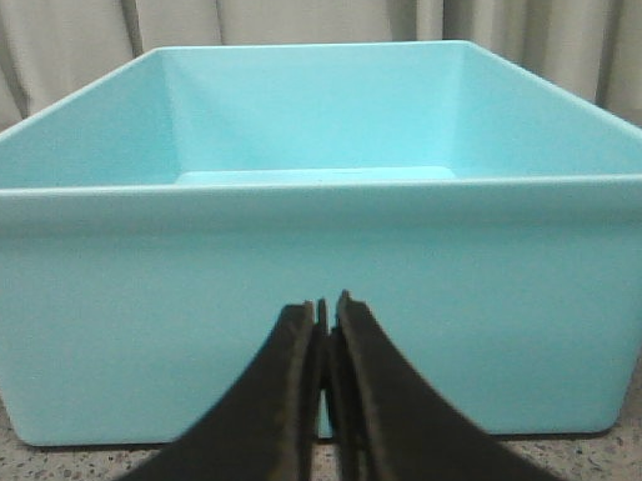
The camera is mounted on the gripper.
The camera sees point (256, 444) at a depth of 71 mm.
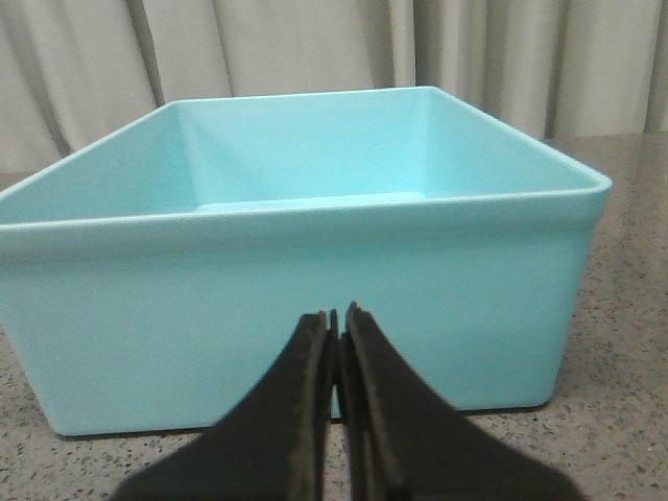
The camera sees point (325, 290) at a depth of 190 mm.
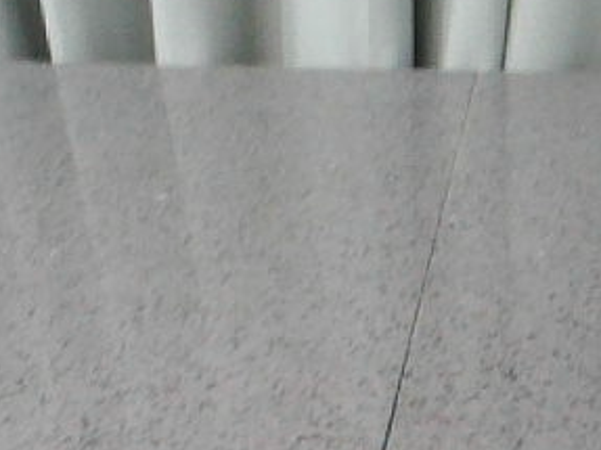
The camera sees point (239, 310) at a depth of 467 mm.
